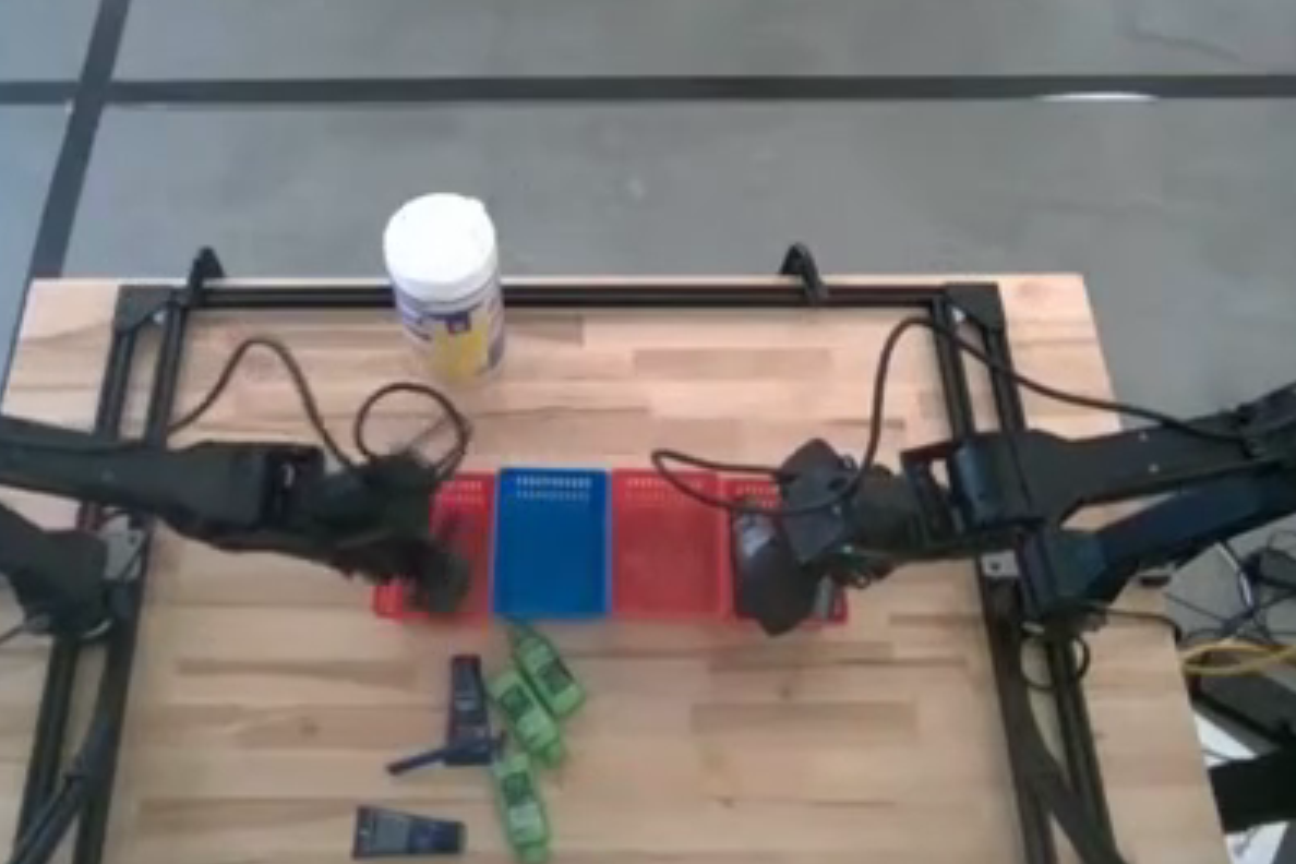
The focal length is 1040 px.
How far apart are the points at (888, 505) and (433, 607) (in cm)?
35.7
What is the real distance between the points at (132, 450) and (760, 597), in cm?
47.8
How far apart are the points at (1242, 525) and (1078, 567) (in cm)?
13.7
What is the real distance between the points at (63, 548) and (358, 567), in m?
0.270
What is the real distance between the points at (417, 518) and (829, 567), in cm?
33.1
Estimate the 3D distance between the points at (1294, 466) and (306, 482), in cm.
66.4
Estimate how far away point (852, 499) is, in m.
0.708
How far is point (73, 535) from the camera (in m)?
0.912
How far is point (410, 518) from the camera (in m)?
0.773
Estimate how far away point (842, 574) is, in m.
0.834
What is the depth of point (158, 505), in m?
0.739
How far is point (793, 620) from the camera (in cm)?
80.7
